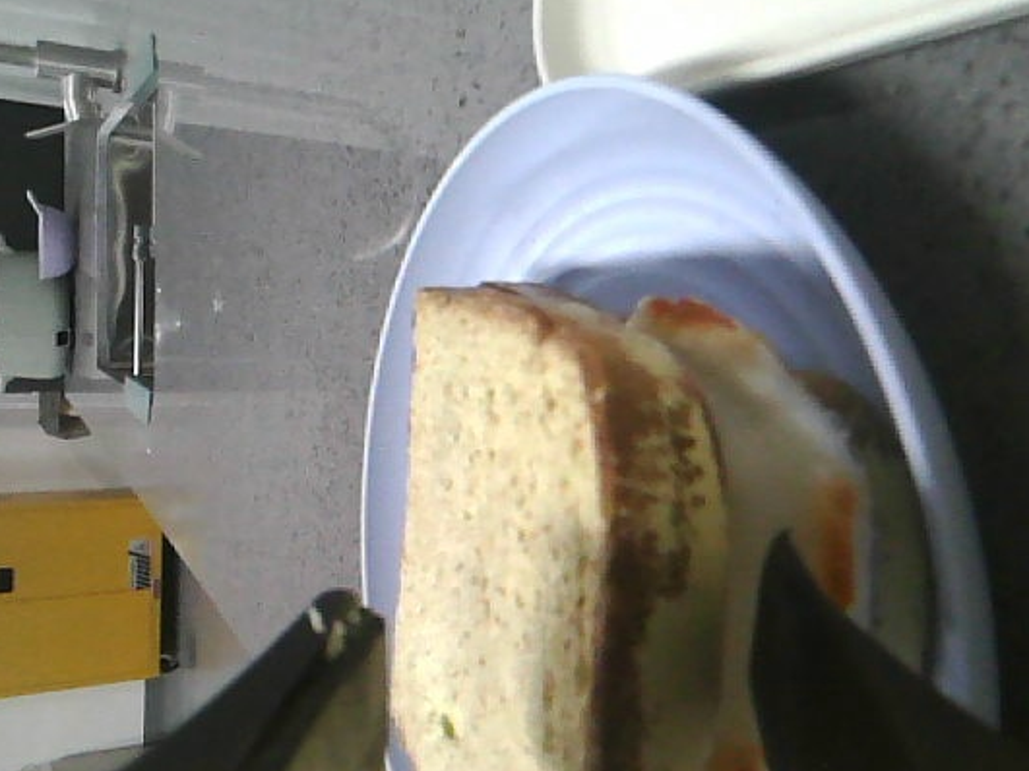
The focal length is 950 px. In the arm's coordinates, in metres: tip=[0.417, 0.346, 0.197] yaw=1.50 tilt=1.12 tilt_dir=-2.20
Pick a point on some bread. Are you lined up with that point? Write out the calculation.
Bread: at (559, 634)
Spot straight below the gripper: (636, 649)
Error right in the picture: about -0.014 m
Error up in the picture: about 0.001 m
Picture right, in the arm's axes = (cos(yaw), sin(yaw)) = (cos(1.50), sin(1.50)) = (0.071, 0.997)
Picture up, in the arm's axes = (-sin(yaw), cos(yaw)) = (-0.997, 0.071)
Move = error right * picture right + error up * picture up = -0.014 * (0.071, 0.997) + 0.001 * (-0.997, 0.071) = (-0.002, -0.014) m
New position = tip + move = (0.417, 0.346) + (-0.002, -0.014) = (0.415, 0.332) m
Distance to move = sqrt((-0.002)^2 + (-0.014)^2) = 0.014 m
Lined up (within 0.02 m)? 0.014 < 0.02, so yes
